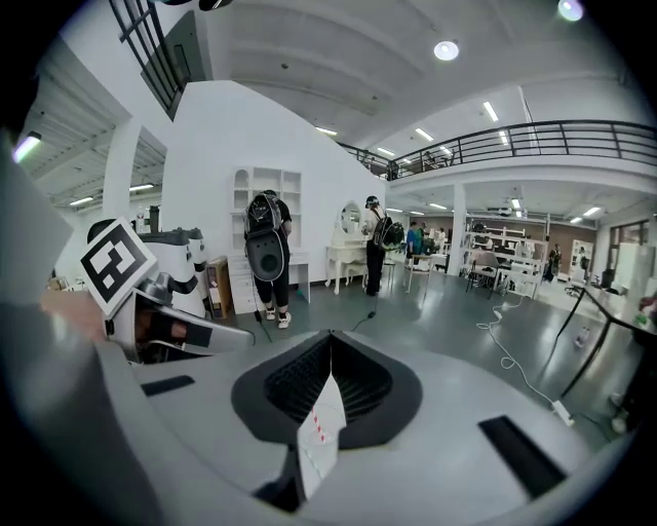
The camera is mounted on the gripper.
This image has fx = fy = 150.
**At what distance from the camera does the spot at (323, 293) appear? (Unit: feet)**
8.3 ft

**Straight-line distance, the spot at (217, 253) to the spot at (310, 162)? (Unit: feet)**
6.6 ft

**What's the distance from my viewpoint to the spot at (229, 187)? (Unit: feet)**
6.0 ft

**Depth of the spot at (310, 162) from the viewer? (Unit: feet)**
7.6 ft

